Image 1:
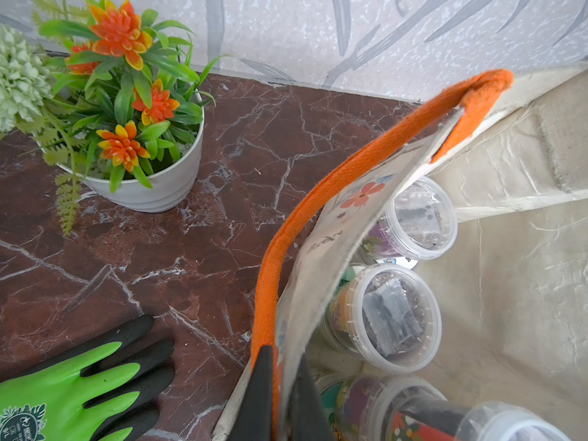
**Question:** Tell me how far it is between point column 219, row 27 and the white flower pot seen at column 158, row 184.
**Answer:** 275 millimetres

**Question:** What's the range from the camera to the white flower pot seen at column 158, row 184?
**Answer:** 206 millimetres

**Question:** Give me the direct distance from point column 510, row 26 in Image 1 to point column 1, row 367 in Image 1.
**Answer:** 772 millimetres

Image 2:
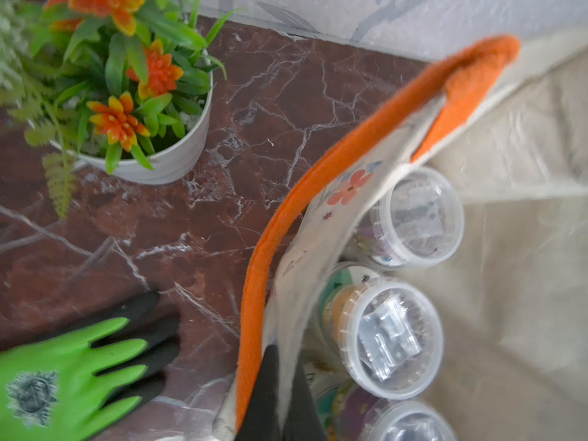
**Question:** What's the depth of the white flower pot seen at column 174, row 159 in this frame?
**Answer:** 192 millimetres

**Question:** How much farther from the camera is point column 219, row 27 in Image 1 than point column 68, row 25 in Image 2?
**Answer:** 220 millimetres

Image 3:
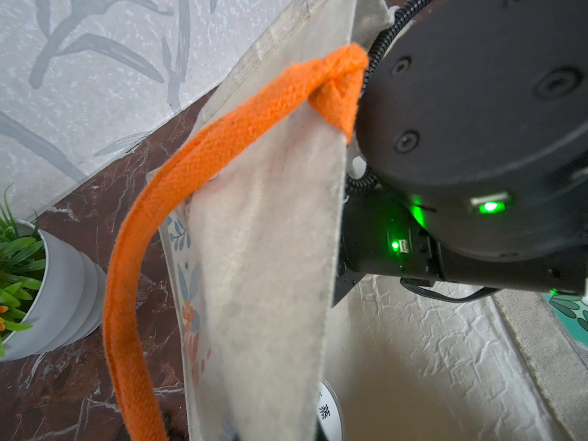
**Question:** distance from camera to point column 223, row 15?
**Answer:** 424 millimetres

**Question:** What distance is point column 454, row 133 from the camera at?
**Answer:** 60 millimetres

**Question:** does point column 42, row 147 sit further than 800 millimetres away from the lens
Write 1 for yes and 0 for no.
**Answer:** 0

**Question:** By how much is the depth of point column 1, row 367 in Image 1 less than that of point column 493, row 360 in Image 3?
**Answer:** 70 millimetres

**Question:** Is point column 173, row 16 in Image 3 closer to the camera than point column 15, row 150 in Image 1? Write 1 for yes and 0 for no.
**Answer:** 0

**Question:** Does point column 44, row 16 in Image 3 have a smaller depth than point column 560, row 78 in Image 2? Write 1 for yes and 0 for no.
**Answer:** 0

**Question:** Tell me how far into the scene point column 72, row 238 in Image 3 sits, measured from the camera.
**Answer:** 358 millimetres

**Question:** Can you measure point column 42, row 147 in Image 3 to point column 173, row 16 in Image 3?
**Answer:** 273 millimetres

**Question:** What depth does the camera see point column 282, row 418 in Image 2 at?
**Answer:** 63 millimetres

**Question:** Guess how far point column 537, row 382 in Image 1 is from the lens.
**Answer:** 219 millimetres

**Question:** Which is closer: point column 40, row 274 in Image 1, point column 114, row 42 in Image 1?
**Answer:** Point column 114, row 42 in Image 1

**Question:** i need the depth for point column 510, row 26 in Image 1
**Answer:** 414 millimetres

